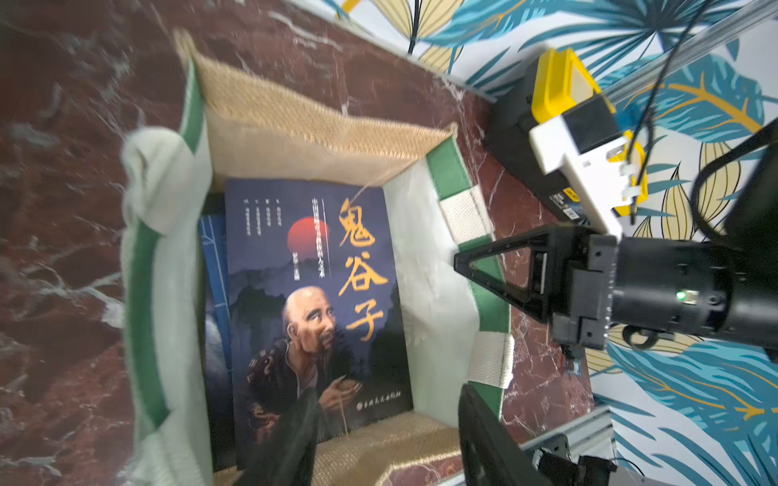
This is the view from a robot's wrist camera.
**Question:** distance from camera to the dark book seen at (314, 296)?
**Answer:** 23.6cm

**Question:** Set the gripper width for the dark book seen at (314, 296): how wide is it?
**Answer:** 14.5cm

